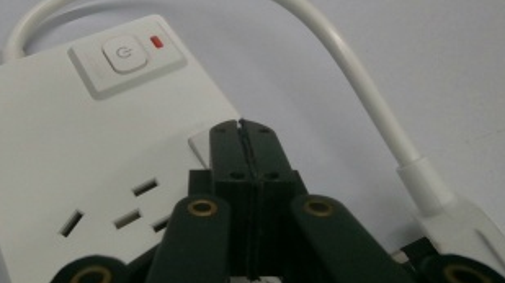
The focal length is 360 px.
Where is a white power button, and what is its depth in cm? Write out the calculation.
Pixel: (125, 53)
Endpoints: (110, 61), (141, 45)
Size in pixels = sqrt((141 - 110)**2 + (61 - 45)**2) = 35 px
Real size ~ 1.3 cm
Distance from the camera = focal length * real size / size in pixels = 360 * 1.3 / 35 = 13.4 cm
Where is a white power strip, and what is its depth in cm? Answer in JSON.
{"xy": [80, 118], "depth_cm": 12.1}
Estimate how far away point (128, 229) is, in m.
0.102
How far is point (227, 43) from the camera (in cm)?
18.1
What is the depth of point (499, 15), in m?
0.212
